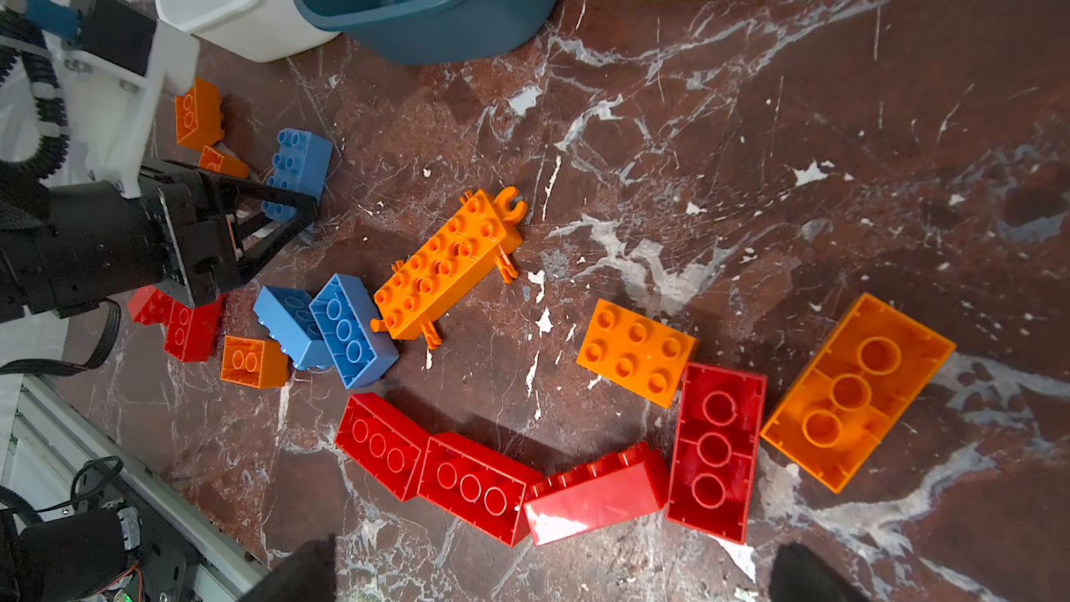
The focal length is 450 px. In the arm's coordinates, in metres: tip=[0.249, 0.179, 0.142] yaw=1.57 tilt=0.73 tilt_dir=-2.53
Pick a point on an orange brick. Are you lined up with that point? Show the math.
Orange brick: pixel (428, 283)
Spot straight below the gripper: (658, 457)
Error right in the image: about -0.131 m
Error up in the image: about 0.082 m
Image right, in the arm's axes = (cos(yaw), sin(yaw)) = (cos(1.57), sin(1.57)) = (0.001, 1.000)
Image up, in the arm's axes = (-sin(yaw), cos(yaw)) = (-1.000, 0.001)
Move = error right * image right + error up * image up = -0.131 * (0.001, 1.000) + 0.082 * (-1.000, 0.001) = (-0.082, -0.131) m
New position = tip + move = (0.249, 0.179) + (-0.082, -0.131) = (0.167, 0.048) m
Length of the move = sqrt((-0.082)^2 + (-0.131)^2) = 0.155 m
Lined up (within 0.02 m)? 0.155 >= 0.02, so no
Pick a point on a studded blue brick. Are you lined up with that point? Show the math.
Studded blue brick: pixel (362, 349)
Spot straight below the gripper: (658, 457)
Error right in the image: about -0.181 m
Error up in the image: about 0.046 m
Image right, in the arm's axes = (cos(yaw), sin(yaw)) = (cos(1.57), sin(1.57)) = (0.001, 1.000)
Image up, in the arm's axes = (-sin(yaw), cos(yaw)) = (-1.000, 0.001)
Move = error right * image right + error up * image up = -0.181 * (0.001, 1.000) + 0.046 * (-1.000, 0.001) = (-0.046, -0.181) m
New position = tip + move = (0.249, 0.179) + (-0.046, -0.181) = (0.203, -0.002) m
Length of the move = sqrt((-0.046)^2 + (-0.181)^2) = 0.187 m
Lined up (within 0.02 m)? 0.187 >= 0.02, so no
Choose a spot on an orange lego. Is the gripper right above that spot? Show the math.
Orange lego: pixel (881, 355)
Spot straight below the gripper: (658, 457)
Error right in the image: about 0.083 m
Error up in the image: about 0.041 m
Image right, in the arm's axes = (cos(yaw), sin(yaw)) = (cos(1.57), sin(1.57)) = (0.001, 1.000)
Image up, in the arm's axes = (-sin(yaw), cos(yaw)) = (-1.000, 0.001)
Move = error right * image right + error up * image up = 0.083 * (0.001, 1.000) + 0.041 * (-1.000, 0.001) = (-0.041, 0.083) m
New position = tip + move = (0.249, 0.179) + (-0.041, 0.083) = (0.208, 0.262) m
Length of the move = sqrt((-0.041)^2 + 0.083^2) = 0.093 m
Lined up (within 0.02 m)? 0.093 >= 0.02, so no
